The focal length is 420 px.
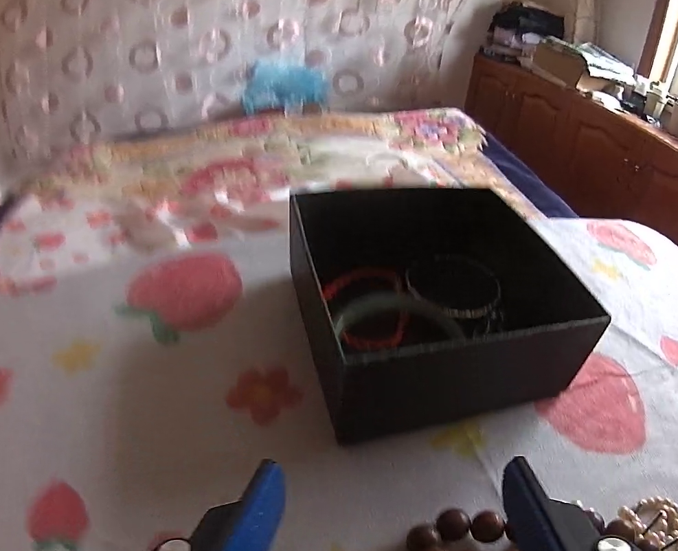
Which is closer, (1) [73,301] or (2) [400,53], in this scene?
(1) [73,301]

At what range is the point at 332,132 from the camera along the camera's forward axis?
4.056 ft

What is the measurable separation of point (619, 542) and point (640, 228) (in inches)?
17.03

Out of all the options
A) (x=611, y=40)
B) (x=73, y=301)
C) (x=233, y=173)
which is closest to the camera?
(x=73, y=301)

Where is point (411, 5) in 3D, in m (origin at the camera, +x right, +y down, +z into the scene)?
(0.284, -1.322, 1.712)

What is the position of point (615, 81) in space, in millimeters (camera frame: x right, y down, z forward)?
(1083, -883, 1357)

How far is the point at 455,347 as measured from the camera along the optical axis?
0.143m

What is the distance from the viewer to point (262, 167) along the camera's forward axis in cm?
105.3

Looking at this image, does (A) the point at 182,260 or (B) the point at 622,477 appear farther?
(A) the point at 182,260

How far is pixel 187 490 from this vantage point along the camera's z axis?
0.150 m

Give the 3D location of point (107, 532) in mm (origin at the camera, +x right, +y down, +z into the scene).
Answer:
(-100, 97, 131)

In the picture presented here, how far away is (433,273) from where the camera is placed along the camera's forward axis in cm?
25.6

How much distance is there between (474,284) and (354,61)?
192.3 centimetres

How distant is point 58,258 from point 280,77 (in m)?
1.443

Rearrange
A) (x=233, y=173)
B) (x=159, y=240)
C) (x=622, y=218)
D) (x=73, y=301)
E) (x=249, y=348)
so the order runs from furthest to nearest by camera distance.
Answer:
(x=622, y=218) > (x=233, y=173) > (x=159, y=240) > (x=73, y=301) > (x=249, y=348)

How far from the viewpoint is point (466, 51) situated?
193.7cm

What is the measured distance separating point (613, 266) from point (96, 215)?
95.8 centimetres

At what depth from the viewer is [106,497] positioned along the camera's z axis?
143 millimetres

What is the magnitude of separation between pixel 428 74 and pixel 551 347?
2128 mm

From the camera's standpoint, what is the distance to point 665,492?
0.144m

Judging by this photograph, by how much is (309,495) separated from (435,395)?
0.215 ft

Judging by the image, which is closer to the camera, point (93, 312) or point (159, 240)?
point (93, 312)

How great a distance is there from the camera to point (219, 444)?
0.553 feet
